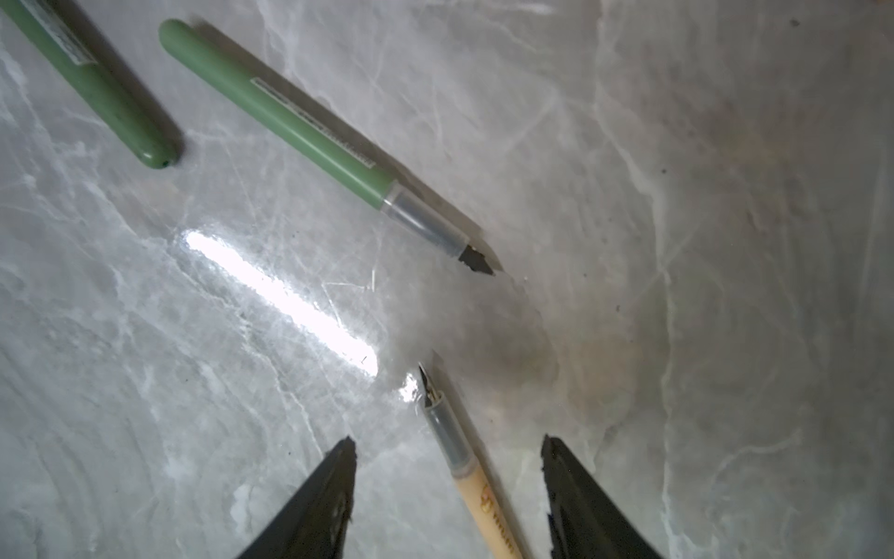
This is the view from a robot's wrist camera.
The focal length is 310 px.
**If the camera image were flipped horizontally, on which side of the dark green pen at 247,90 would the tan pen at 467,472 appear, right or left?
Options: left | right**
left

**If a banner gradually covered the image from the top down, which of the tan pen at 467,472 or the dark green pen at 247,90 would be hidden first?
Options: the tan pen | the dark green pen**
the dark green pen

**Rotate the picture so its left edge becomes the top. Is the tan pen at 467,472 now above or below the dark green pen at 247,90?
Options: above | below**
below

